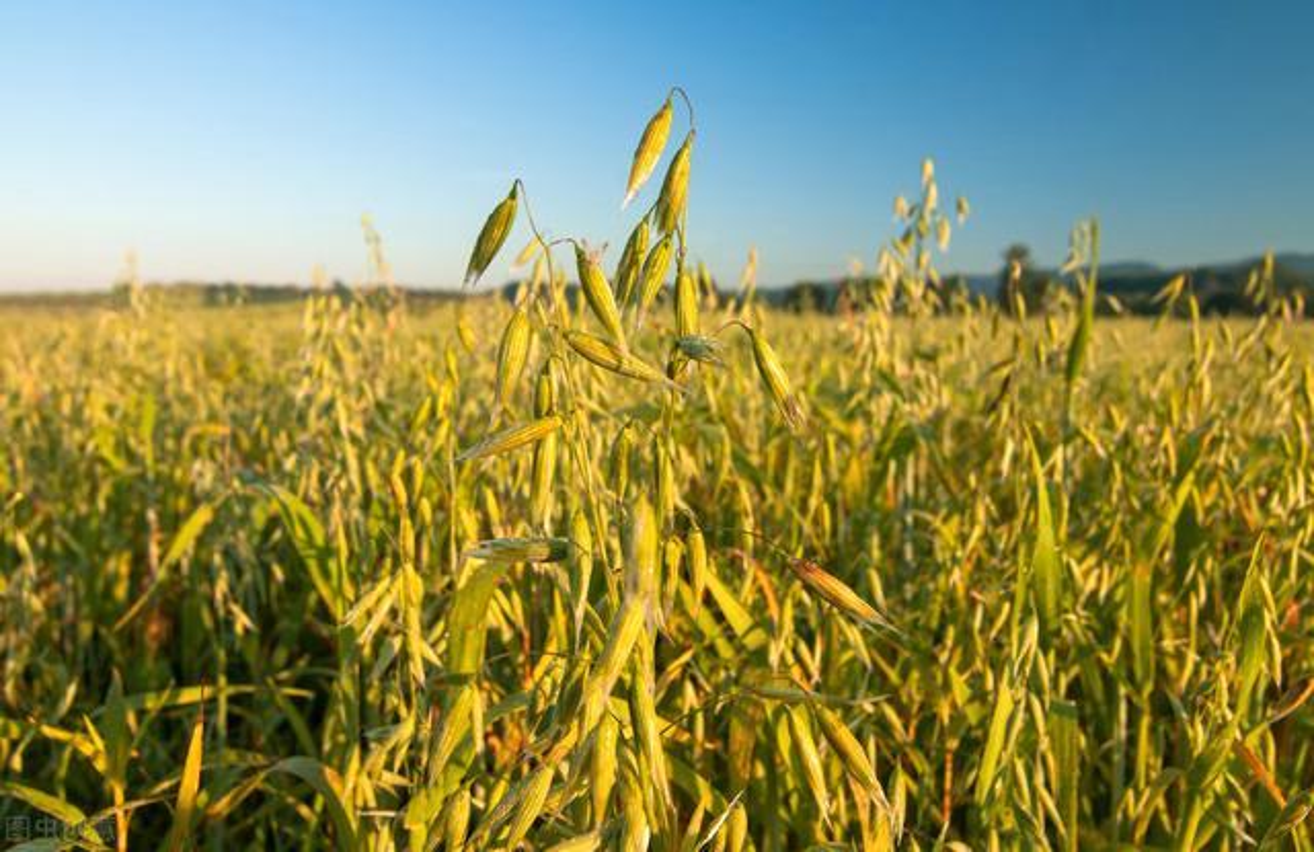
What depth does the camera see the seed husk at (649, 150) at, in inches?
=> Roughly 8.7 inches.
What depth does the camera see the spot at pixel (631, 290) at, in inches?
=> Roughly 8.7 inches.
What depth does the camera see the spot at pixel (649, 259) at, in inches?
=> Roughly 8.6 inches.
